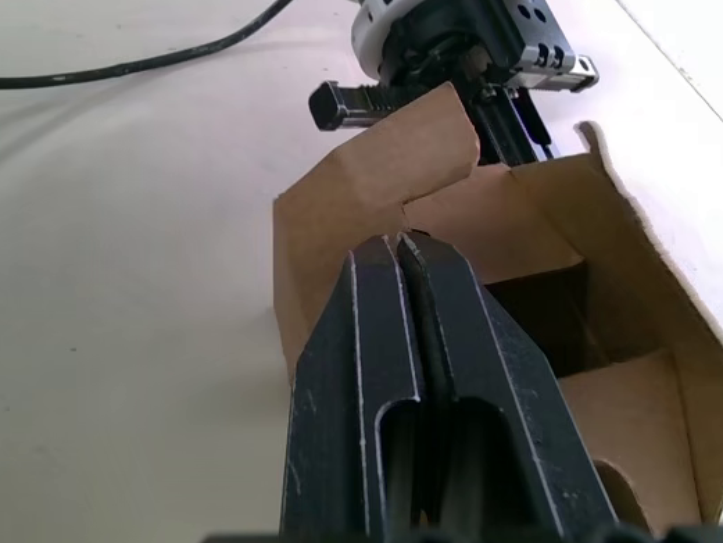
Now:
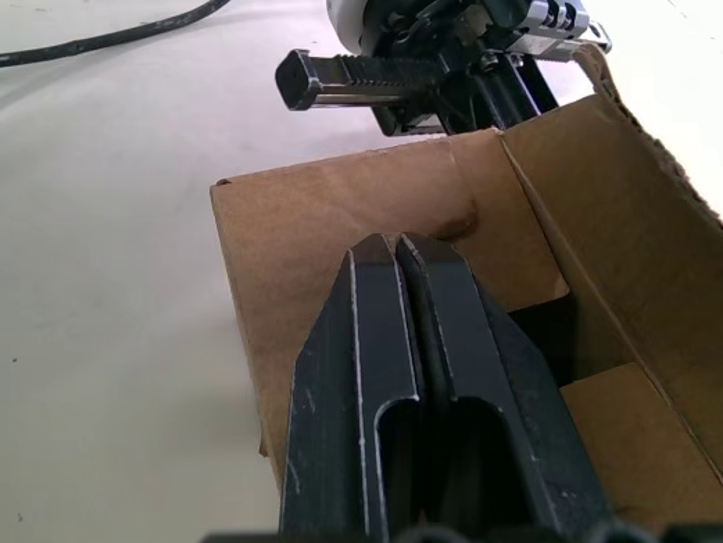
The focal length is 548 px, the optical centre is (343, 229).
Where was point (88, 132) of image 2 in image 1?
[134, 148]
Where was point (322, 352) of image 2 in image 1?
on the gripper
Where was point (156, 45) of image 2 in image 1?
[190, 69]
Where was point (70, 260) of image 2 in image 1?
[125, 261]
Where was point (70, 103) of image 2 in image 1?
[117, 122]
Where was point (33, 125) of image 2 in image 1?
[87, 141]
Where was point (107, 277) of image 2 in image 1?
[158, 275]
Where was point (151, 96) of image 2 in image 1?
[189, 117]
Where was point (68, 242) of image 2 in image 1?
[123, 245]
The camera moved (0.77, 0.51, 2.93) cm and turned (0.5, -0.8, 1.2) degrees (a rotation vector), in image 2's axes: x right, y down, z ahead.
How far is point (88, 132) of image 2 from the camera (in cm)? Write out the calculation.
Match in image 1: (134, 148)
Lens distortion: small
With the camera's turn undone = (134, 148) rotated by (-0.5, 0.8, -1.2) degrees = (141, 158)
Shift in x = 141 − 88 = 53 px
Pixels from centre = 141 − 343 = -202 px
Depth = (focal length × move right − pixels from centre × move ahead) ÷ shift = (548 × 0.77 − (-202) × 2.93) ÷ 53 = (421.96 − (-591.86)) ÷ 53 = 1013.82 ÷ 53 = 19.1 cm
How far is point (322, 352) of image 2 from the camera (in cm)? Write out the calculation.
Match in image 1: it moves with the camera, so can't triangulate
Depth by eye ≈ 6.7 cm
